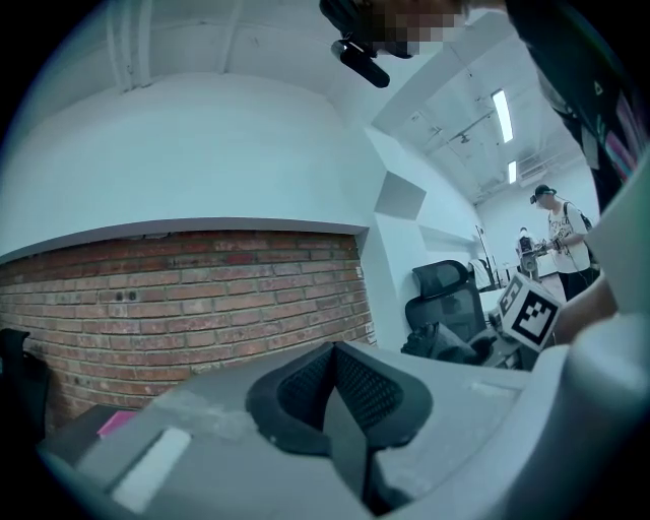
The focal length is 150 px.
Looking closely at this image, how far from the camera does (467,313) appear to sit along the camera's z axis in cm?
60.8

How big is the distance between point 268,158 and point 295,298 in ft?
2.050

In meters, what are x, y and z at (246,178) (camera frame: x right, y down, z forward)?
(-0.318, -0.330, 0.511)

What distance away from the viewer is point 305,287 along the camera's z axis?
2.150 feet

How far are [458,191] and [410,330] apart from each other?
11.163ft

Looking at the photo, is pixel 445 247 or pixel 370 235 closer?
pixel 370 235

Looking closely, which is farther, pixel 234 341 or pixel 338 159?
pixel 338 159

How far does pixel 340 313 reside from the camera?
27.61 inches

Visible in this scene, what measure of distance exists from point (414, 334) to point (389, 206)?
0.699 meters

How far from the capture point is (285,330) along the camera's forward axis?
22.34 inches

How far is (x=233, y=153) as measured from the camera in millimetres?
505

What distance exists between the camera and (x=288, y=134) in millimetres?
680

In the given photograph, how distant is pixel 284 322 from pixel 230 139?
2.769 ft

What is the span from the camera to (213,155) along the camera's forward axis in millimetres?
461

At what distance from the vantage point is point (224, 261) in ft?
1.730

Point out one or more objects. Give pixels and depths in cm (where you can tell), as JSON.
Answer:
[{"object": "brick wall", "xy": [193, 295], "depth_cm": 44.2}, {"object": "cap", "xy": [544, 190]}]

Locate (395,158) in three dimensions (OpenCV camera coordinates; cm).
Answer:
(37.9, -58.5, 72.3)

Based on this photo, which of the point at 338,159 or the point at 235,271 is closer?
the point at 235,271
